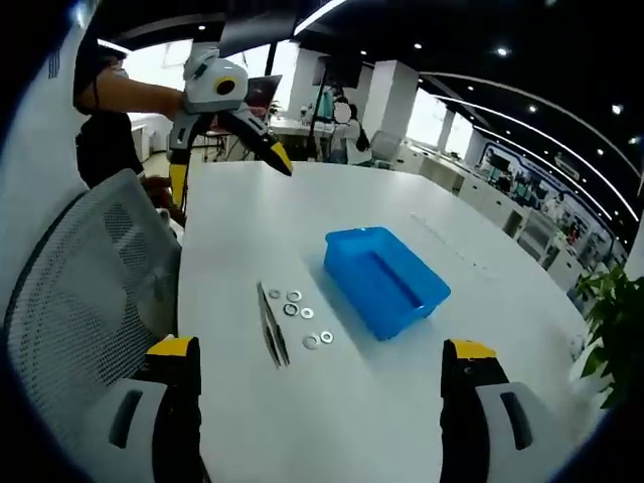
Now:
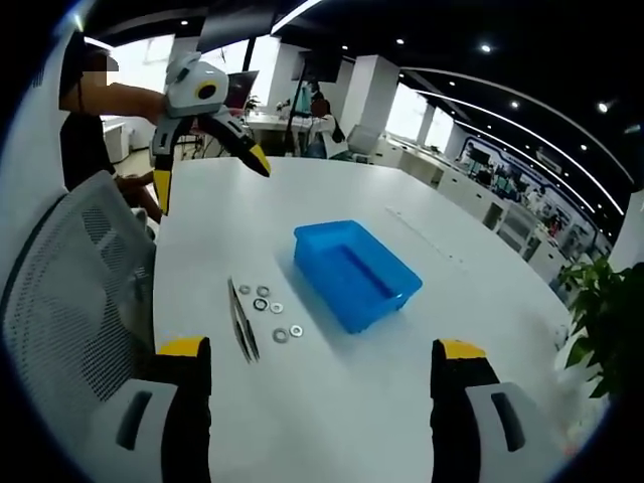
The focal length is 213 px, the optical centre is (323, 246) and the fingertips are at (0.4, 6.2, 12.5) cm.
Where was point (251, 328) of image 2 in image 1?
[282, 333]
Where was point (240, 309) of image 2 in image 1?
[271, 314]
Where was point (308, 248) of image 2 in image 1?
[339, 253]
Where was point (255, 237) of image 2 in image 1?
[283, 242]
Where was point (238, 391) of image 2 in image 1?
[266, 398]
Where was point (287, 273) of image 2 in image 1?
[317, 278]
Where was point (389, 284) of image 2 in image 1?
[418, 291]
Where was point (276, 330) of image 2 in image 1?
[306, 336]
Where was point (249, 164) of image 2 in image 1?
[271, 164]
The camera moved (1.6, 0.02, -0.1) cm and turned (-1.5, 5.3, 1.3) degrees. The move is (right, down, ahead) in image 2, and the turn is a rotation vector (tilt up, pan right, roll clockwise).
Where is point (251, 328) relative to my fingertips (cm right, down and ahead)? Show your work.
Same point in image 1: (282, 333)
Lens distortion: too large to triangulate
Depth ≈ 21.9 cm
Right of the camera ≈ -8.2 cm
Down from the camera ≈ 9.4 cm
Offset = (right, down, depth) − fingertips = (-8.2, 9.4, 21.9) − (0.4, 6.2, 12.5) = (-8.6, 3.2, 9.4) cm
Would the fingertips close on that exact spot? no
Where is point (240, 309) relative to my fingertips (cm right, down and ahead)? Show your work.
Same point in image 1: (271, 314)
Lens distortion: too large to triangulate
Depth ≈ 23.6 cm
Right of the camera ≈ -10.0 cm
Down from the camera ≈ 7.7 cm
Offset = (right, down, depth) − fingertips = (-10.0, 7.7, 23.6) − (0.4, 6.2, 12.5) = (-10.4, 1.5, 11.1) cm
Would the fingertips close on that exact spot? no
